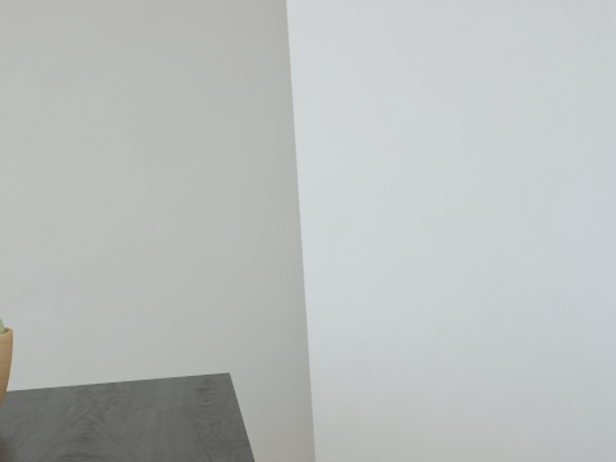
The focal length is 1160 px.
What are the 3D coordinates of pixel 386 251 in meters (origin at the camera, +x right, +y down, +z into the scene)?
(0.21, 0.05, 3.02)

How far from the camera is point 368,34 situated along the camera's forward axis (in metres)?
2.99

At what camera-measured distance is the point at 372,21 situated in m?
2.99

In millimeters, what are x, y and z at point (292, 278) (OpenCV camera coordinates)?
(-56, 178, 4355)

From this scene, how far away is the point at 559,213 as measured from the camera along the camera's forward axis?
10.1 ft

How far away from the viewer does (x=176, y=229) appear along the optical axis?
4.30 meters

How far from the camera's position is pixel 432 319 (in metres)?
3.04

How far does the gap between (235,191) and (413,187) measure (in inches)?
55.7

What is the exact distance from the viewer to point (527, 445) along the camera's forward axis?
308 centimetres

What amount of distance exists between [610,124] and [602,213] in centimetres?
24

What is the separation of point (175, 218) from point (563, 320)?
1.72m

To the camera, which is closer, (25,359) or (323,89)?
(323,89)

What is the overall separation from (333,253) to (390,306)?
0.67ft

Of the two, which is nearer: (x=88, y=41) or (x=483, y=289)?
(x=483, y=289)

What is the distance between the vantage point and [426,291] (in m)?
3.03

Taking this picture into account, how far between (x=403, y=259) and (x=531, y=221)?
36 centimetres

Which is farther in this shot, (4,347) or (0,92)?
(0,92)

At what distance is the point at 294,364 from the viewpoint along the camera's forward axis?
14.3 ft

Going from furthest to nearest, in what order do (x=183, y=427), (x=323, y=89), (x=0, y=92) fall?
(x=0, y=92), (x=323, y=89), (x=183, y=427)

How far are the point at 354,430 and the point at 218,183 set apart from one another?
153cm

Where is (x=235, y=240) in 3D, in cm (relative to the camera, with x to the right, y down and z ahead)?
(-27, 4, 433)

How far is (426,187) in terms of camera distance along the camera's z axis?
3.02 meters

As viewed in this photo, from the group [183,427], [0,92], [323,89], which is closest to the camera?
[183,427]
